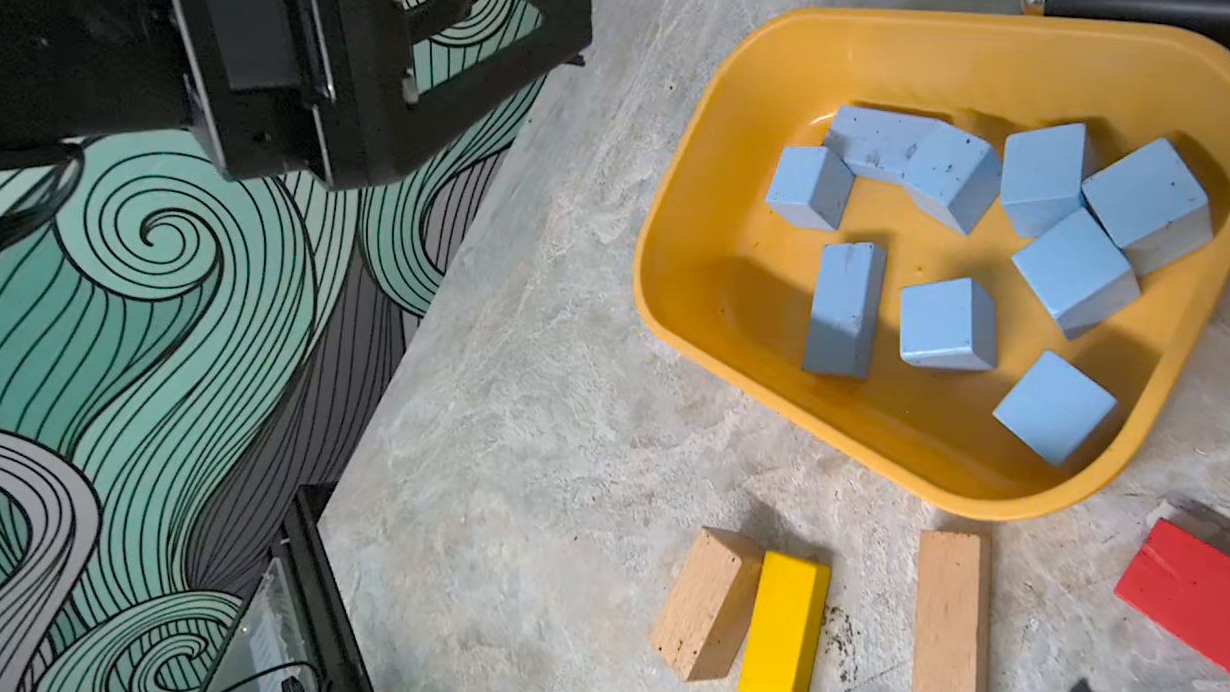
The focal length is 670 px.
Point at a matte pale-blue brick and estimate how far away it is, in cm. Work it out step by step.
Pixel: (949, 323)
Edges: (901, 324), (996, 324)
Apparent size = 996 - 901 = 95 px
True size: about 3.8 cm
Depth = focal length * true size / apparent size = 670 * 3.8 / 95 = 26.8 cm
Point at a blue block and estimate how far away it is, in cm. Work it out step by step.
Pixel: (1056, 406)
Edges: (1025, 443), (1083, 375)
Apparent size = sqrt((1083 - 1025)^2 + (443 - 375)^2) = 89 px
True size: about 3.0 cm
Depth = focal length * true size / apparent size = 670 * 3.0 / 89 = 22.6 cm
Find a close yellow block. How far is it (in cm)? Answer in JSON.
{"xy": [789, 606], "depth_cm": 29.9}
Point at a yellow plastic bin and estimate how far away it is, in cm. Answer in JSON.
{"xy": [1003, 73], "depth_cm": 28.0}
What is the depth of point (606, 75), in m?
0.52
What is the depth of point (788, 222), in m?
0.36
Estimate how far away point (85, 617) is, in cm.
60.5
